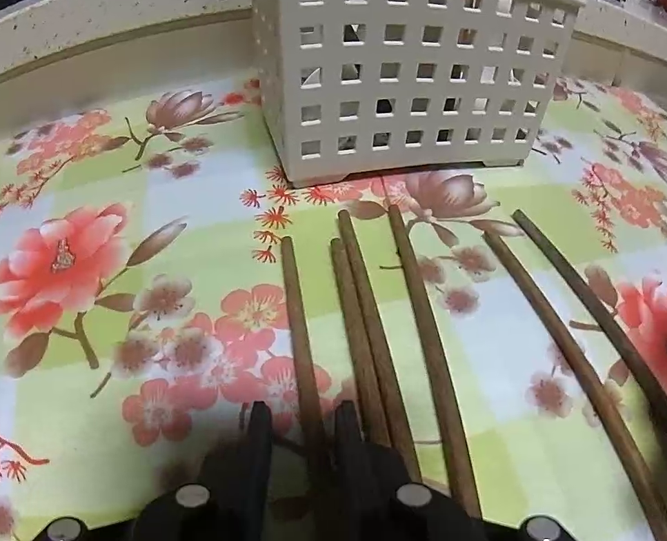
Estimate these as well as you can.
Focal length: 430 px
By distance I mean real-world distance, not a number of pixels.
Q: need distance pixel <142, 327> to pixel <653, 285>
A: Estimated: 243 millimeters.
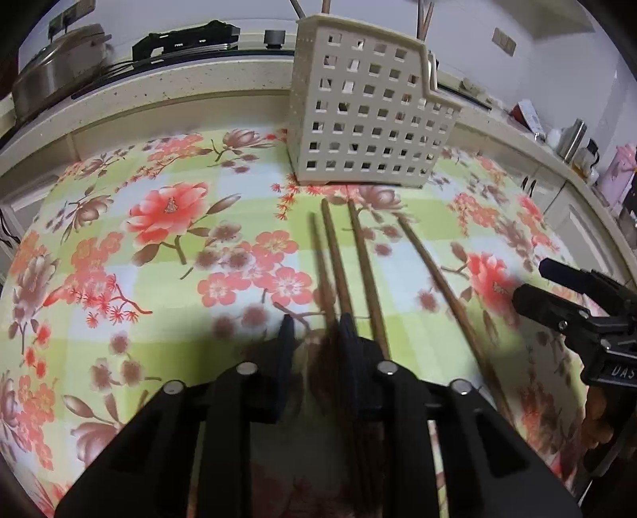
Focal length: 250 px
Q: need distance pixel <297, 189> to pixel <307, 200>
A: Estimated: 17 millimeters.
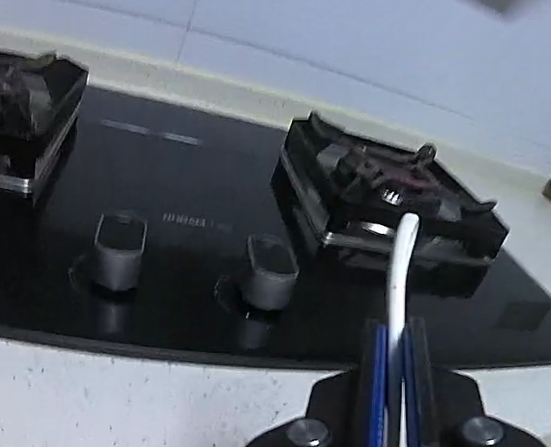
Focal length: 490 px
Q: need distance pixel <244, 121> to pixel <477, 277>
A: Estimated: 383 millimeters.
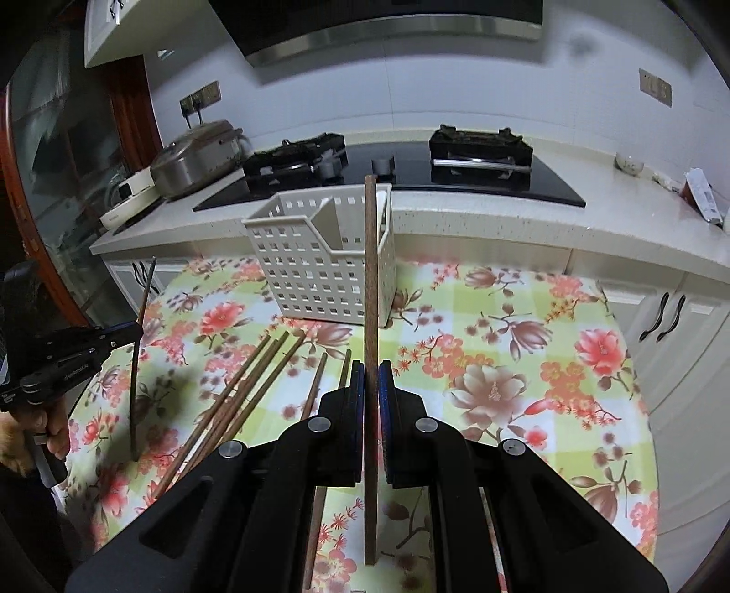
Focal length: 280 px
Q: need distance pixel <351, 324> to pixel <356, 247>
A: Estimated: 97 millimeters.
